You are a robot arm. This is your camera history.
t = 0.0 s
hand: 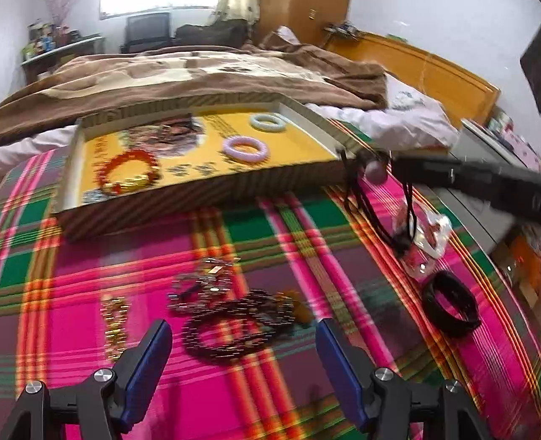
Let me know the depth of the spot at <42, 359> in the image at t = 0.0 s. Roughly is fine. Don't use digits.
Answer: ninety-five millimetres
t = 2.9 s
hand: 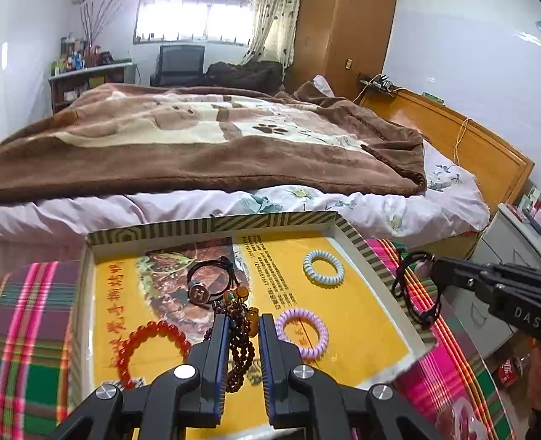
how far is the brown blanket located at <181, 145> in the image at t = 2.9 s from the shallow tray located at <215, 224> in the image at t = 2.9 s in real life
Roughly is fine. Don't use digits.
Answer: four hundred sixty millimetres
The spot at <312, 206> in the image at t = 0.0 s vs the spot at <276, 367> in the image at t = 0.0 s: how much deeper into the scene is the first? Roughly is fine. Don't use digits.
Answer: one hundred fourteen millimetres
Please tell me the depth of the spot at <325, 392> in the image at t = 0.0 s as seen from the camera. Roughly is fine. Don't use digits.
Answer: one hundred twenty-two millimetres
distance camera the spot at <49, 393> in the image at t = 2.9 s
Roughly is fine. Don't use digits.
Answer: one hundred fourteen millimetres
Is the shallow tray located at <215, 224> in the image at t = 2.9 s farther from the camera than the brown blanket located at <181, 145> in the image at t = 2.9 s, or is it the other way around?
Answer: the brown blanket
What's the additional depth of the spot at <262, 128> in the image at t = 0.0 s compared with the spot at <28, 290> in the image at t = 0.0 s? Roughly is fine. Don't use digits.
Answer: two hundred twenty-two millimetres
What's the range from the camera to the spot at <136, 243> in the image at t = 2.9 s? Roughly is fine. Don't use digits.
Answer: two hundred sixty-three millimetres
